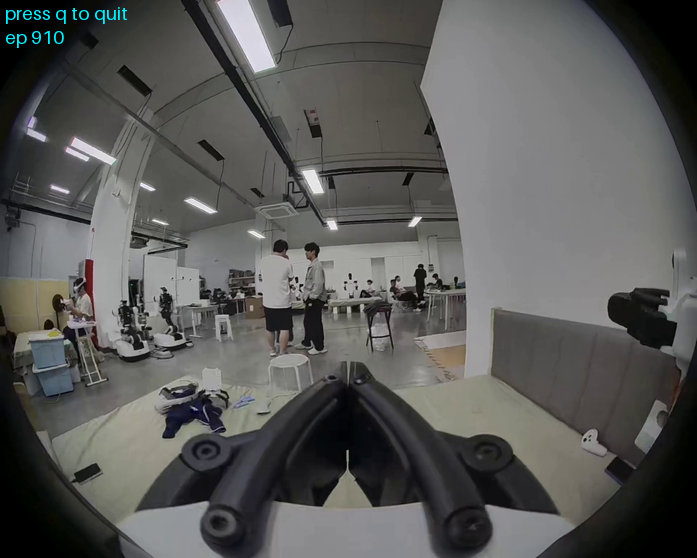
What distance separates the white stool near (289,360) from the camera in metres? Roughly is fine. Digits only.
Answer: 1.6
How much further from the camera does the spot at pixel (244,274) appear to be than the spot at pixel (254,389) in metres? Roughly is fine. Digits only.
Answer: 8.2
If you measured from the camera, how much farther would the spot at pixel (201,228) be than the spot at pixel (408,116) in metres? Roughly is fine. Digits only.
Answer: 5.2
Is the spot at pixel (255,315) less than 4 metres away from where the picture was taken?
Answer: no
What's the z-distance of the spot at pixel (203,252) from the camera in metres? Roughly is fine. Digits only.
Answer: 9.3
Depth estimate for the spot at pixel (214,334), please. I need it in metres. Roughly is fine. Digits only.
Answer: 4.3
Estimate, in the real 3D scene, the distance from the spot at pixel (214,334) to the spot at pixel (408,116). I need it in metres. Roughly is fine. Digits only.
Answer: 7.6
